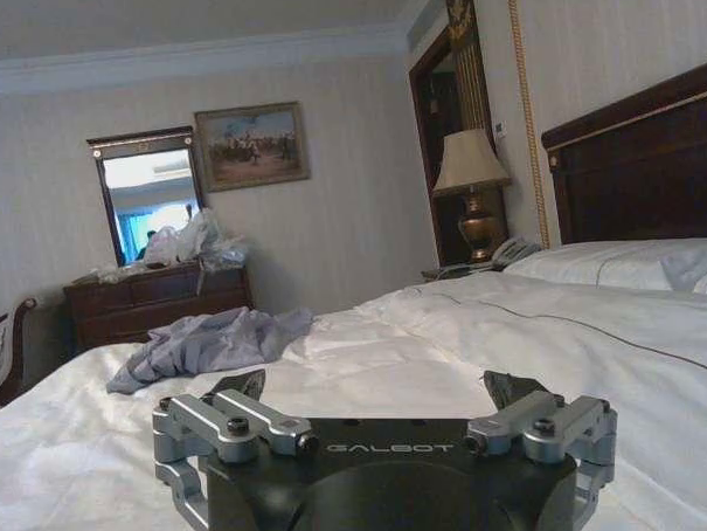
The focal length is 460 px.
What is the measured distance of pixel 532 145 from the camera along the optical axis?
2355 mm

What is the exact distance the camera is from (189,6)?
2970 millimetres

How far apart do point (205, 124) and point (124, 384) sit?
9.587ft

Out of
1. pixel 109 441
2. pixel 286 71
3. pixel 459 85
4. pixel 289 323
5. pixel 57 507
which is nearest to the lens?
pixel 57 507

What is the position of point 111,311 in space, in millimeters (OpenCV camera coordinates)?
(-1602, 306, 3002)

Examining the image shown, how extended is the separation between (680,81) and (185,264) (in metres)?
2.793

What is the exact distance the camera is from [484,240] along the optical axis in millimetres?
2582

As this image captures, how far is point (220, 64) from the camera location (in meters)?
3.567

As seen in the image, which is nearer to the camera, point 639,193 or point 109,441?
point 109,441

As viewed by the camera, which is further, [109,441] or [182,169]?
[182,169]

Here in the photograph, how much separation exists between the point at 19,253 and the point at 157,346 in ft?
9.421

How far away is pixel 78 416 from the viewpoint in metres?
0.912

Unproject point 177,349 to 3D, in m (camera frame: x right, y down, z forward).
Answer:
(-0.435, 0.206, 1.119)

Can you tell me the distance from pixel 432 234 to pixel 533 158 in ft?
5.324

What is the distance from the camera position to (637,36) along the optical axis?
163.1 cm

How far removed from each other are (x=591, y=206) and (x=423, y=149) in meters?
2.084

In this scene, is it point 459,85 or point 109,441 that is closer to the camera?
point 109,441

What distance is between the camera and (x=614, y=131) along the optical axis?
1.742 m

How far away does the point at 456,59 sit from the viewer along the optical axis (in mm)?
2927

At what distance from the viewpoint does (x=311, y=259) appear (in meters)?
3.753

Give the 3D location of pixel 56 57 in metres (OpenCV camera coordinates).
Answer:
(-2.151, -1.505, 3.299)

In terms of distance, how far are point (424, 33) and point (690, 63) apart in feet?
7.548

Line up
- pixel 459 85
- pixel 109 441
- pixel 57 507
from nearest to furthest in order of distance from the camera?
pixel 57 507 → pixel 109 441 → pixel 459 85
